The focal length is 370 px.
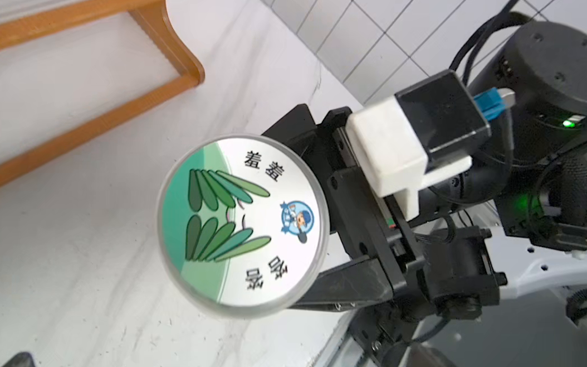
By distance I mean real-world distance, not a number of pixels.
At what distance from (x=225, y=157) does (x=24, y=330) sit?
0.292 m

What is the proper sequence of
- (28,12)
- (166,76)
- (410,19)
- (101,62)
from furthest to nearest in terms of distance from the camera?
(410,19) > (166,76) > (101,62) > (28,12)

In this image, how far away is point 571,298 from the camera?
2.426ft

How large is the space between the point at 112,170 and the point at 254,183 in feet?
1.024

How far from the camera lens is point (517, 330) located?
0.677 metres

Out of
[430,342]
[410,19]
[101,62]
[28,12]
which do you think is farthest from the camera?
[410,19]

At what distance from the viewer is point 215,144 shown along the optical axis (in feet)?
0.608

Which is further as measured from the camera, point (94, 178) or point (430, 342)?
point (430, 342)

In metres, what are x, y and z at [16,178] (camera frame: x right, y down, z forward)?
(-0.300, -0.004, 0.358)

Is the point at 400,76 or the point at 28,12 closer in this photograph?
the point at 28,12

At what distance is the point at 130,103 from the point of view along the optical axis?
456 millimetres

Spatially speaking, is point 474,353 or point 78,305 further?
point 474,353

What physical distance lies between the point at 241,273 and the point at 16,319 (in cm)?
29.3

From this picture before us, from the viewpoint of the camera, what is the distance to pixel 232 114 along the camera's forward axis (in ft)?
1.833

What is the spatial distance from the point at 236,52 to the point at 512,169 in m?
0.470

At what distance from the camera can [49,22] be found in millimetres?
282

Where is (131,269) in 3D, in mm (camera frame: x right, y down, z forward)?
(-178, 89, 393)

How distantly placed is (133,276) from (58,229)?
9.4 cm

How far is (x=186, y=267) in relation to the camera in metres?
0.159

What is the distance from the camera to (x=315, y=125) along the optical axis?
237mm

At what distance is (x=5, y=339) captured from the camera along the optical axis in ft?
1.010

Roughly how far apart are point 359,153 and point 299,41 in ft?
1.936

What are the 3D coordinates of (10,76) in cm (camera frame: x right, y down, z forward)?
(-34.5, -12.2, 39.4)
